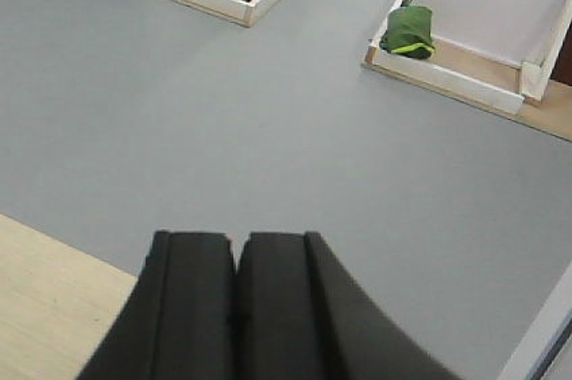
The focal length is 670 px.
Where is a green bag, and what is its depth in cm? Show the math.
Location: (406, 37)
Edges: (386, 32), (429, 32)
Apparent size = 429 − 386 = 43 px
Real size ≈ 18.2 cm
Depth = focal length × real size / apparent size = 670 × 18.2 / 43 = 283.6 cm
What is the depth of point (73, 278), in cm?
147.6
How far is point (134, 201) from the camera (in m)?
1.745
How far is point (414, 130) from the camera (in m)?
2.421
